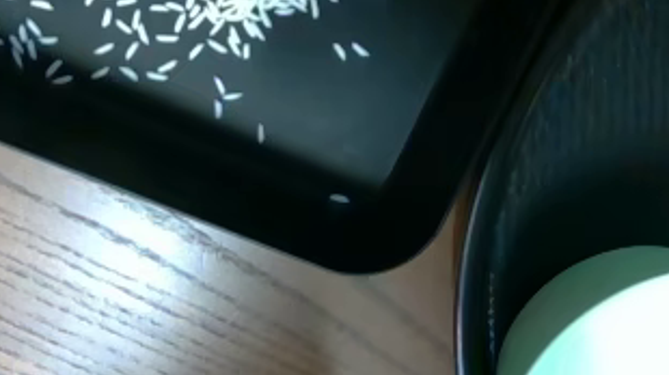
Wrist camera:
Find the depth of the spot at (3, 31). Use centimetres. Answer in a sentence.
That's 21.9 centimeters.
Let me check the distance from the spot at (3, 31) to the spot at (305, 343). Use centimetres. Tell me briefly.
Around 14.9 centimeters, point to point.
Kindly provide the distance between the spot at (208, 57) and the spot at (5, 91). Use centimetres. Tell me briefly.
Approximately 6.4 centimeters.
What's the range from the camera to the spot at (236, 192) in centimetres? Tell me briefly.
Somewhere near 23.0 centimeters.
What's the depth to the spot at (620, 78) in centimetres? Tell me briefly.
Roughly 23.4 centimeters from the viewpoint.
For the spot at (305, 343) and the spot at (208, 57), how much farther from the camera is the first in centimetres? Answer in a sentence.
The gap is 3.9 centimeters.
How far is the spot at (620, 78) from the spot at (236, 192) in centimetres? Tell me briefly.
approx 13.5 centimeters
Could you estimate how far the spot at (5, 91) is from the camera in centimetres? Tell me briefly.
Depth: 21.9 centimeters.
